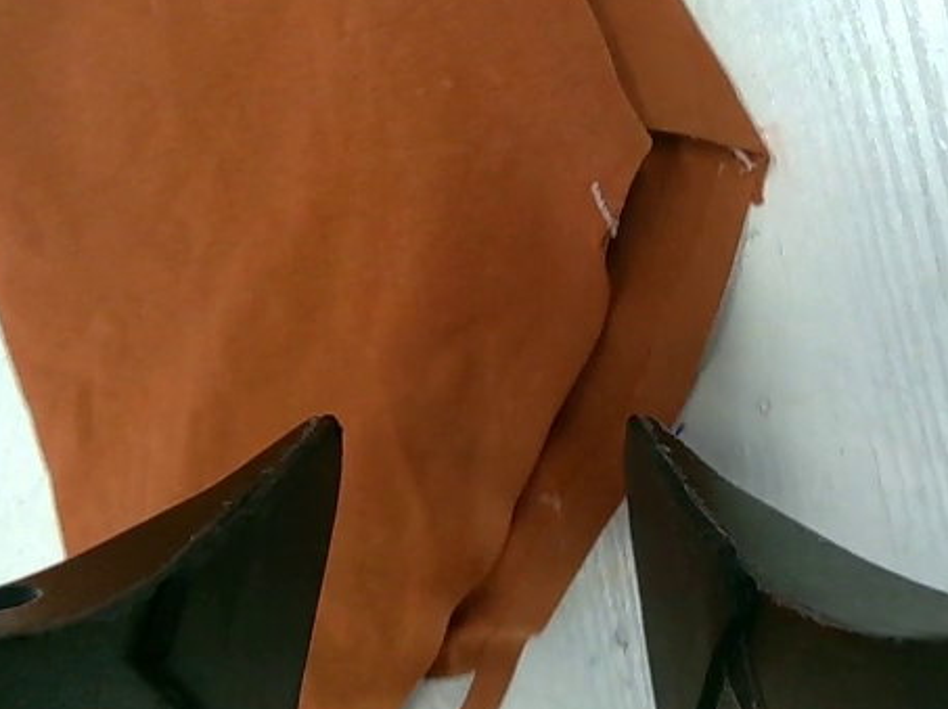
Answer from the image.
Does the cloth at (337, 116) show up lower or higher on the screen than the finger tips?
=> Higher
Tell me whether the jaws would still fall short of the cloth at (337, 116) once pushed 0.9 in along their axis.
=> Yes
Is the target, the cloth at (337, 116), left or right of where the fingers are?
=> Left
